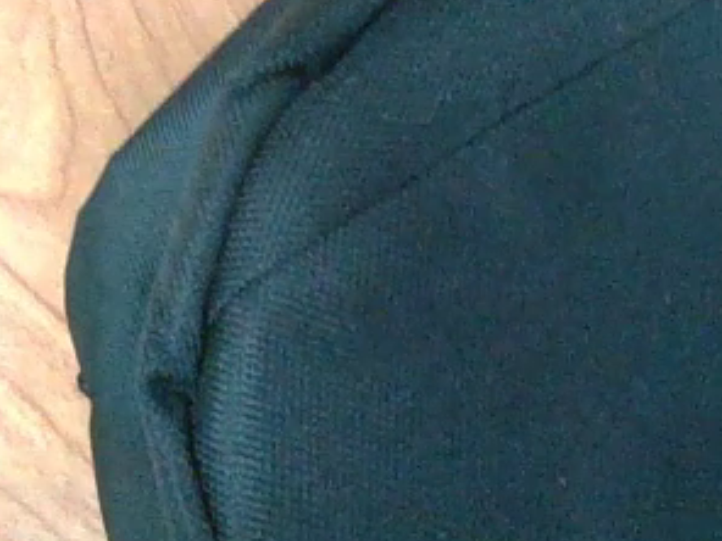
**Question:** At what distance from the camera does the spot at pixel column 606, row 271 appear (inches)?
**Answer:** 4.0 inches

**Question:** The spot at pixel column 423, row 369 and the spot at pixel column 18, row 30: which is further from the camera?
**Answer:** the spot at pixel column 18, row 30

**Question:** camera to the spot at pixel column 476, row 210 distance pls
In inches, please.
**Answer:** 3.8 inches

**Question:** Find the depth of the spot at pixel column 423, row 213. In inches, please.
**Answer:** 3.8 inches

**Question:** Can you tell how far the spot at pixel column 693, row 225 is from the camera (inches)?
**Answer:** 4.1 inches

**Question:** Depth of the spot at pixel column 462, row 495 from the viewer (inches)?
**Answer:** 3.9 inches

